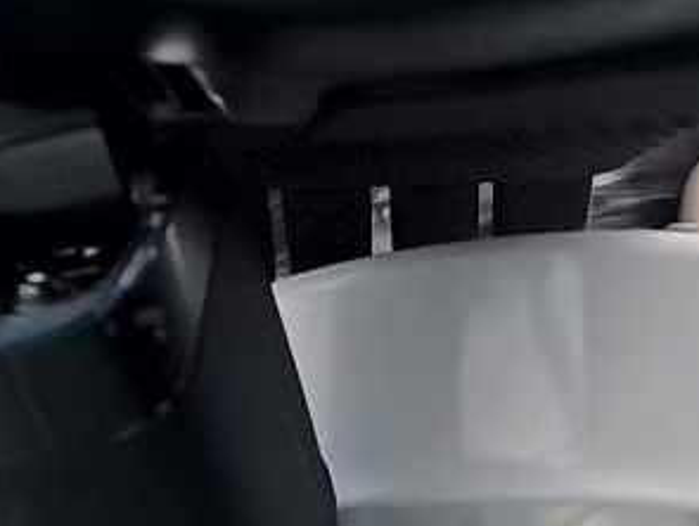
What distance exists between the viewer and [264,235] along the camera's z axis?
0.239 feet

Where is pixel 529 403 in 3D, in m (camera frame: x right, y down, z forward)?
(0.022, 0.018, 0.087)

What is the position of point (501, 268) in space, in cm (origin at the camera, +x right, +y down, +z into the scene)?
(1.9, 0.1, 8.9)

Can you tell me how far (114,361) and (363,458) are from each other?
4.5 centimetres

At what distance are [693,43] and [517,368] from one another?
0.044 metres

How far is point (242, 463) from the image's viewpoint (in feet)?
0.202

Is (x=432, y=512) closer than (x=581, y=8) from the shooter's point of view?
No

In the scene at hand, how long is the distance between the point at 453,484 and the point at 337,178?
0.134 ft

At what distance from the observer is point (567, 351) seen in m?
0.087

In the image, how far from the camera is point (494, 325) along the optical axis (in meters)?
0.088

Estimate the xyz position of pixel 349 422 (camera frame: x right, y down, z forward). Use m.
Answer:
(0.000, 0.021, 0.091)

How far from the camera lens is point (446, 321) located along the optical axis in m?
0.089

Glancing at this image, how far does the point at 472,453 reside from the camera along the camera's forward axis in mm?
88

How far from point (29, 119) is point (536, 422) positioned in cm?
6.4

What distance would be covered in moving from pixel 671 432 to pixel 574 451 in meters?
0.013

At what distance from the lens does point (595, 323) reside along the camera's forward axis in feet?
0.286

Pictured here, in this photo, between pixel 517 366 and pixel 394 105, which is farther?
pixel 517 366

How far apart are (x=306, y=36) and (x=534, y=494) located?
6.2cm

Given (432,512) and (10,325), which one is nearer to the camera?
(10,325)

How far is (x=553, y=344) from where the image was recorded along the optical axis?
3.43 inches

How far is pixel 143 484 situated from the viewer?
0.191 ft
